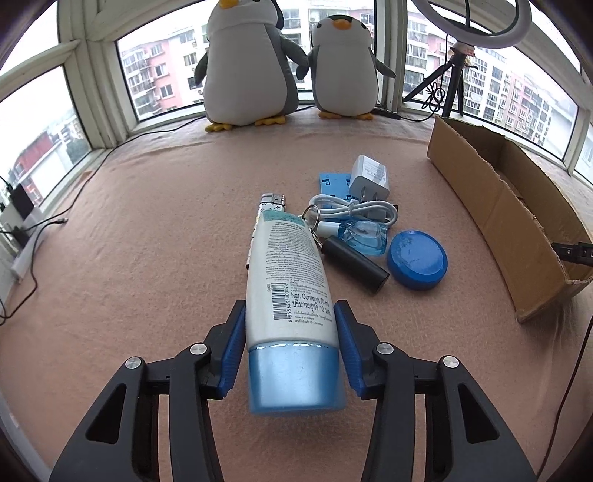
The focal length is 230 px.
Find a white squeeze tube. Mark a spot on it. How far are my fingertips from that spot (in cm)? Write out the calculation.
Where the fingertips would meet: at (291, 305), depth ≈ 13.1 cm
White squeeze tube: at (285, 281), depth ≈ 10.6 cm
Ahead = object depth - fingertip depth = 10.6 - 13.1 = -2.5 cm
Right of the fingertips ≈ -0.3 cm
Down from the fingertips ≈ -1.8 cm
Straight-line distance = √(ahead² + right² + down²) = √((-2.5)² + (-0.3)² + (-1.8)²) = 3.1 cm
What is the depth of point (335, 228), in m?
0.168
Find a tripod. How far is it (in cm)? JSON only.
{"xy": [451, 81], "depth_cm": 26.5}
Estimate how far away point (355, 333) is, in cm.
8.5
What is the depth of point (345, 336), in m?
0.088
